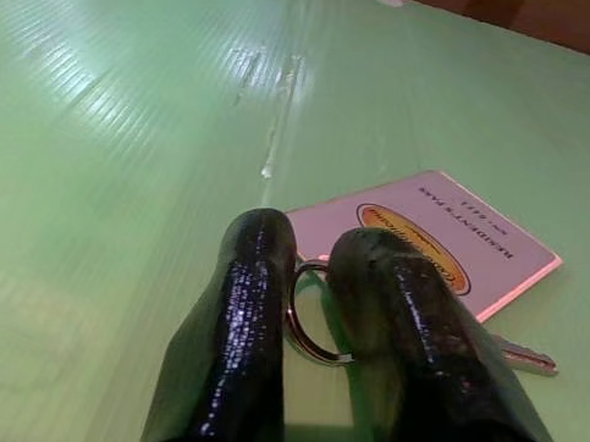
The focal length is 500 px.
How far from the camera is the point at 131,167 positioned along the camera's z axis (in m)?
0.144

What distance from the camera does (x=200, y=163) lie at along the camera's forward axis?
0.154 meters

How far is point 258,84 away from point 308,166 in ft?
0.203

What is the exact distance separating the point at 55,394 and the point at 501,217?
0.144 metres

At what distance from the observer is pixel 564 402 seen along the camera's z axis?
11.6cm

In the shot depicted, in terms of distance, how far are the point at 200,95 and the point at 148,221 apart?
0.080 metres

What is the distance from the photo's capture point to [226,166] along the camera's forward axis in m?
0.156

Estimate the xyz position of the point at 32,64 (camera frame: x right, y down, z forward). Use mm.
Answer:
(-97, -58, 179)

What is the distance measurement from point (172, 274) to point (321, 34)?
8.76 inches

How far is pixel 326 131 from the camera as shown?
0.193m

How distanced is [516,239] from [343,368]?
89 millimetres

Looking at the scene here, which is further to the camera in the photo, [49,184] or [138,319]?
[49,184]

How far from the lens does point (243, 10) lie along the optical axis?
293 millimetres

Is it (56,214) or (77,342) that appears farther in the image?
(56,214)

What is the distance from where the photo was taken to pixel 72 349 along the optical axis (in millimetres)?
93

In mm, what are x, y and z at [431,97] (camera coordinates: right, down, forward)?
(71, -64, 259)

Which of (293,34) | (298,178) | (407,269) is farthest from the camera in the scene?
(293,34)

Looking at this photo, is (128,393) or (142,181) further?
(142,181)

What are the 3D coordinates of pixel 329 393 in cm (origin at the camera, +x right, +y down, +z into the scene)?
(0.6, 3.2, 9.2)

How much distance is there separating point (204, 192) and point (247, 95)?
7.2cm

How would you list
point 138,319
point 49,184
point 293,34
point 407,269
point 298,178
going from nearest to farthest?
point 407,269 < point 138,319 < point 49,184 < point 298,178 < point 293,34

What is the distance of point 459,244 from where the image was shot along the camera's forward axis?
0.149 meters

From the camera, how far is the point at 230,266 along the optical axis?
80mm
